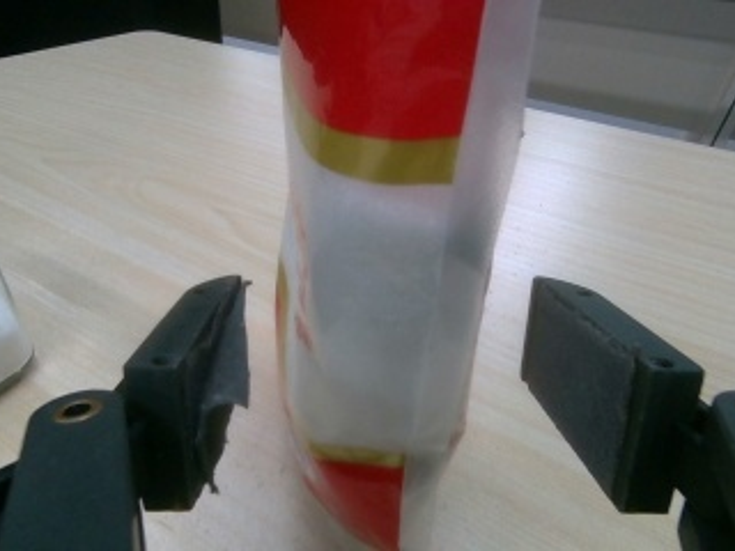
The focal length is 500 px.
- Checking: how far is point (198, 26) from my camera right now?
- around 1.401 m
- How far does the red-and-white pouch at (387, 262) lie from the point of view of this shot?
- around 0.083 m
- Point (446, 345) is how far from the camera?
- around 0.093 m
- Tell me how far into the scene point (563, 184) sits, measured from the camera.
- around 0.367 m
